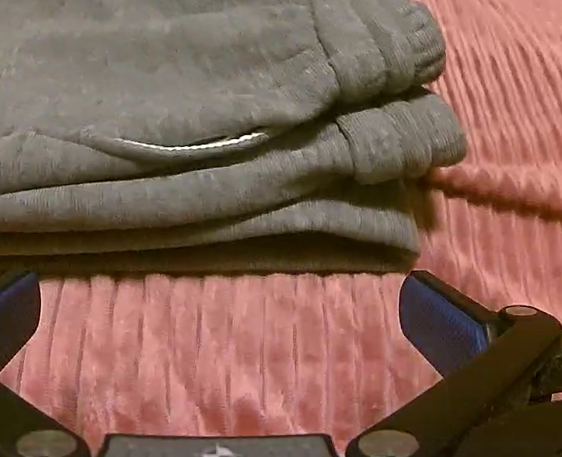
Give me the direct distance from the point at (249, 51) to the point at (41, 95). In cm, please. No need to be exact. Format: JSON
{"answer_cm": 9}

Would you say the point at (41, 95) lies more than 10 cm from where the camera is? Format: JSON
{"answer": true}

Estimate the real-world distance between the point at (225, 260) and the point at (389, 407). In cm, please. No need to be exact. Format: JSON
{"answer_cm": 9}

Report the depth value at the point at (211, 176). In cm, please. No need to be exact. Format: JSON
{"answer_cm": 21}

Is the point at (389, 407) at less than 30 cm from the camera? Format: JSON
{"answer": true}

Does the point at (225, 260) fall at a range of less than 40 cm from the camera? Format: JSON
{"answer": true}

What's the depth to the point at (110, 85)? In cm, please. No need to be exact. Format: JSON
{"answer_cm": 24}

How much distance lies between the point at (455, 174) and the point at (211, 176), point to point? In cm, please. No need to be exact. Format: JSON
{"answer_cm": 13}

